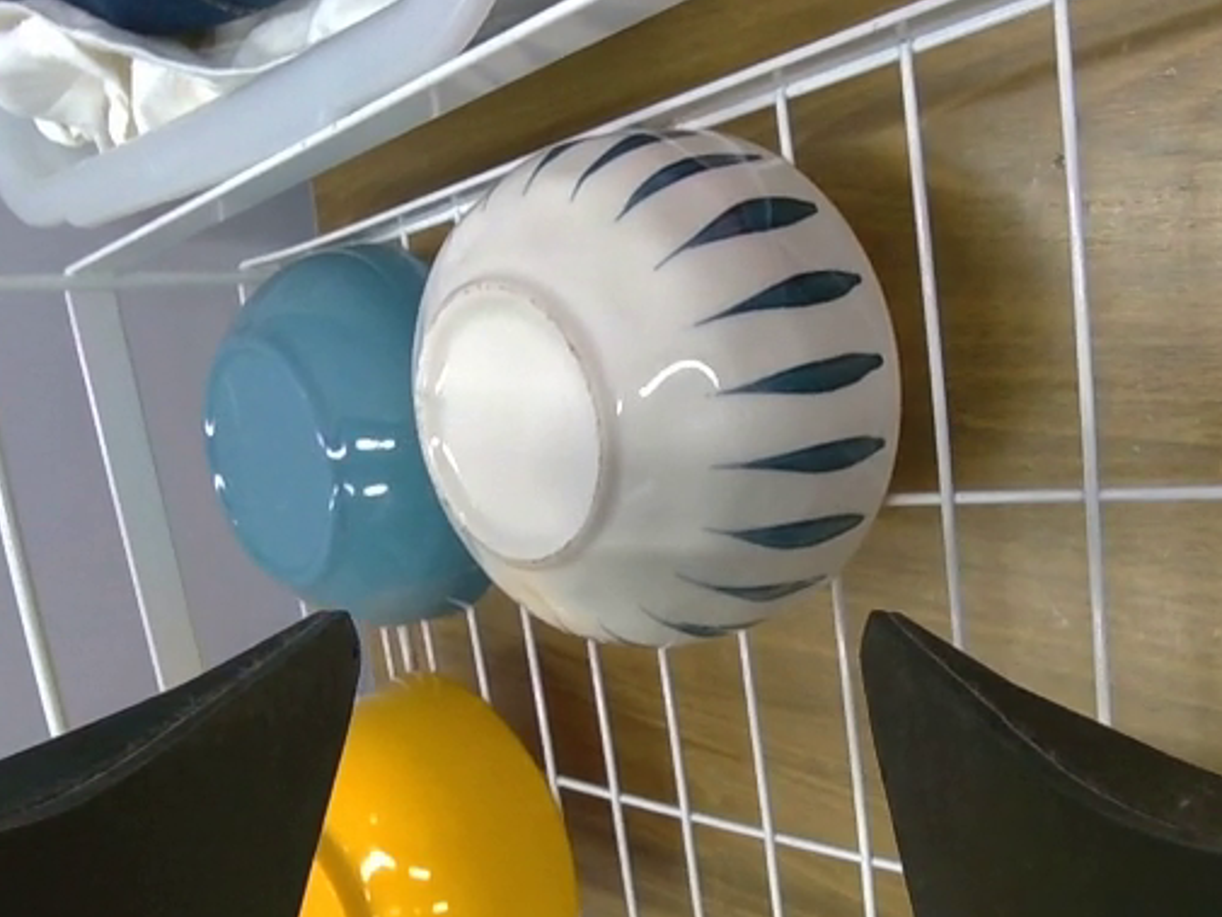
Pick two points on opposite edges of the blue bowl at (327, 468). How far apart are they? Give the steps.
True size ≈ 10.3 cm
Opposite edges: (296, 263), (369, 621)
Size in the image = sqrt((369 - 296)^2 + (621 - 263)^2) = 365 px
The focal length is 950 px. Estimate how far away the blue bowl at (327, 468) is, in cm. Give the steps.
Distance from the camera = focal length * true size / size in the image = 950 * 10.3 / 365 = 26.8 cm
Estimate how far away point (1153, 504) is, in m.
0.202
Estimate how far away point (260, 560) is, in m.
0.279
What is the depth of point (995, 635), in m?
0.231
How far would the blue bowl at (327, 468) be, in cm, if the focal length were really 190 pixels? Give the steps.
Distance from the camera = focal length * true size / size in the image = 190 * 10.3 / 365 = 5.4 cm
